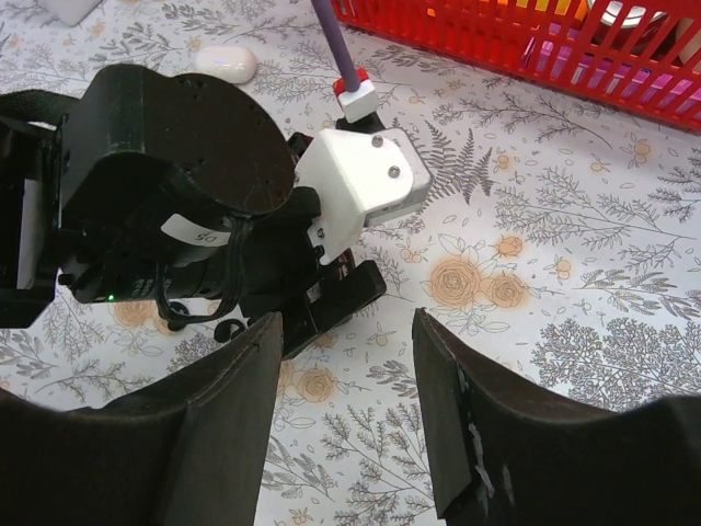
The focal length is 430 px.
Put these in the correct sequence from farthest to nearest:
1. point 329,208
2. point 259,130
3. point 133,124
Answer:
point 329,208 → point 259,130 → point 133,124

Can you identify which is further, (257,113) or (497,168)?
(497,168)

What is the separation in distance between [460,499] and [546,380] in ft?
0.897

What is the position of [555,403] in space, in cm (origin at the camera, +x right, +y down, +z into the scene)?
(3.5, 2.3, 7.3)

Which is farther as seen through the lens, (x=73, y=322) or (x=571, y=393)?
(x=73, y=322)

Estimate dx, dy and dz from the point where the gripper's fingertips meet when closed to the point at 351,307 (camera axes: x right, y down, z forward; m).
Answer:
(0.001, 0.004, 0.107)

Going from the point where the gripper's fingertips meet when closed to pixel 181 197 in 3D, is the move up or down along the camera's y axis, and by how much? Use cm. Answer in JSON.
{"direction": "up", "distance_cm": 4.3}

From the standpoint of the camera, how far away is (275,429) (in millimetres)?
344

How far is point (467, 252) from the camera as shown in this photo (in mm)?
366

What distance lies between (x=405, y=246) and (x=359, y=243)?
0.040 meters

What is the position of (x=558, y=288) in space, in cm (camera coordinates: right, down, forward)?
(16.7, 1.7, 34.5)

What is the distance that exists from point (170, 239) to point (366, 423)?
230 millimetres

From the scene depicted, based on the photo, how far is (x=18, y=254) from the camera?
0.159 m

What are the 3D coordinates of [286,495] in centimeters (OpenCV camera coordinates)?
(-4.9, 17.4, 32.7)

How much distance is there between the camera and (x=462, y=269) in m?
0.362

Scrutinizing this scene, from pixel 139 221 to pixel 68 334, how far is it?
313 millimetres

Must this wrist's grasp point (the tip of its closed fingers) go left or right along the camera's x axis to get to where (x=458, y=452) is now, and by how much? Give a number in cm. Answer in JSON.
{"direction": "right", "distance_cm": 2.3}

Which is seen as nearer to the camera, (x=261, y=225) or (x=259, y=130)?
(x=259, y=130)

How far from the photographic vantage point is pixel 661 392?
311 millimetres

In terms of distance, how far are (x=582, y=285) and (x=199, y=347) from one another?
1.061 ft

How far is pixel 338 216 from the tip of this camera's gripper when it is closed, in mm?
89

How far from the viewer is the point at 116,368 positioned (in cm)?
38.0

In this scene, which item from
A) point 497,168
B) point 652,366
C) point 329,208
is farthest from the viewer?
point 497,168

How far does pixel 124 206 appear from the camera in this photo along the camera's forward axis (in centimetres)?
15.1

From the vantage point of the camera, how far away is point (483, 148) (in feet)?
1.290

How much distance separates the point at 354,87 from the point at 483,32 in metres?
0.244

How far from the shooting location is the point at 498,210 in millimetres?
373
